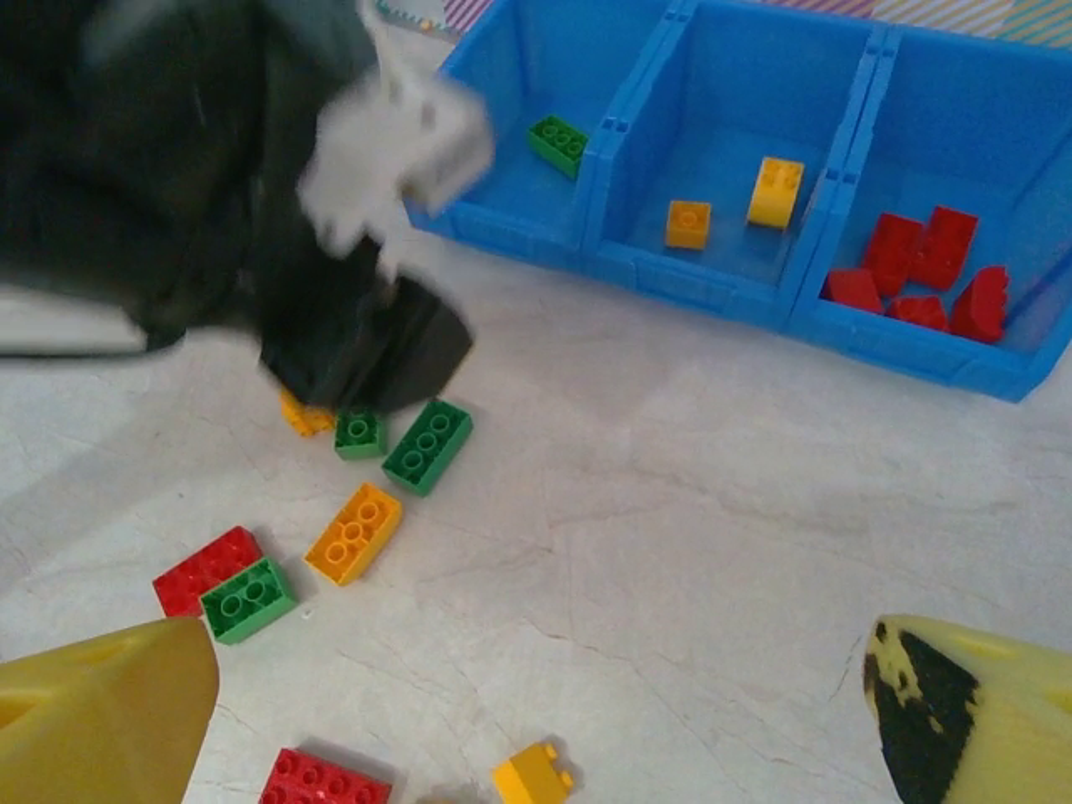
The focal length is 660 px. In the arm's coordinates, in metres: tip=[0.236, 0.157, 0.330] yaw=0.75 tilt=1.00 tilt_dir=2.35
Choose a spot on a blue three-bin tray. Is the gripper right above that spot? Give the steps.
Blue three-bin tray: at (704, 277)
Spot straight below the gripper: (566, 763)
Offset right in the picture ≈ 0.105 m
Offset up in the picture ≈ 0.293 m
Picture right, in the arm's axes = (cos(yaw), sin(yaw)) = (cos(0.75), sin(0.75)) = (0.732, 0.682)
Picture up, in the arm's axes = (-sin(yaw), cos(yaw)) = (-0.682, 0.732)
Move = offset right * picture right + offset up * picture up = 0.105 * (0.732, 0.682) + 0.293 * (-0.682, 0.732) = (-0.123, 0.286) m
Goal = tip + move = (0.236, 0.157) + (-0.123, 0.286) = (0.113, 0.443) m
Distance to move = sqrt((-0.123)^2 + 0.286^2) = 0.311 m
Lined up (within 0.02 m)? 0.311 >= 0.02, so no
